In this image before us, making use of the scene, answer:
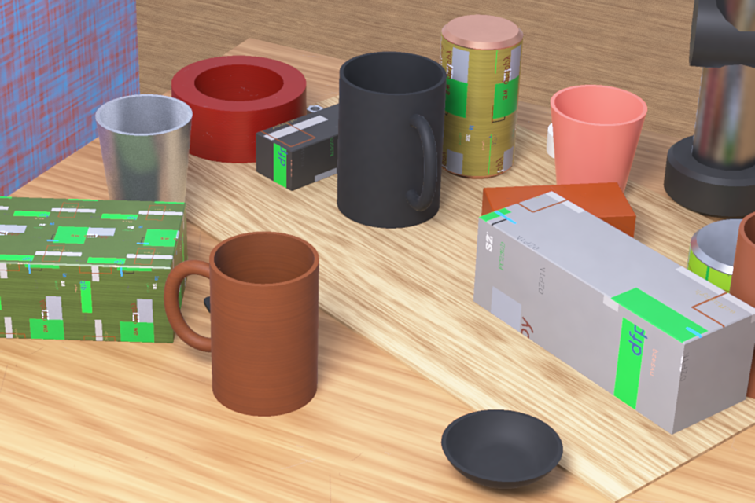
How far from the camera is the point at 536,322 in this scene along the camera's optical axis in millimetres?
1211

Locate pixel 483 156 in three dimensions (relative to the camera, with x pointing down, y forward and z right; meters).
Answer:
(-0.078, 1.420, 0.086)

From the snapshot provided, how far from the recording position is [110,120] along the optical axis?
4.272 feet

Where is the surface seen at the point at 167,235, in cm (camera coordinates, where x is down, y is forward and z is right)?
(-1.1, 121.9, -14.8)

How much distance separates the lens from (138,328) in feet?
3.953

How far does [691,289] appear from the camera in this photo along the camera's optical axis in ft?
3.777

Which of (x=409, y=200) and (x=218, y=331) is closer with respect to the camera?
(x=218, y=331)

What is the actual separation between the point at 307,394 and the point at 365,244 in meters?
0.216

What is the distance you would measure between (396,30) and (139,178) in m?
2.591

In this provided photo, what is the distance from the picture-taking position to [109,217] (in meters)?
1.239

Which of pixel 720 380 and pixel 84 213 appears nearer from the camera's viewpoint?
pixel 720 380

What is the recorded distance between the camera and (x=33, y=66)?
161.8 cm

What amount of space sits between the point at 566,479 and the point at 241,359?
0.221m

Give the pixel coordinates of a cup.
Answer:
(594, 141)

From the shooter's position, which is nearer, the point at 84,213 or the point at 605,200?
the point at 84,213

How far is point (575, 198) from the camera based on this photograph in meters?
1.326

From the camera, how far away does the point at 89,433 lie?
1117mm
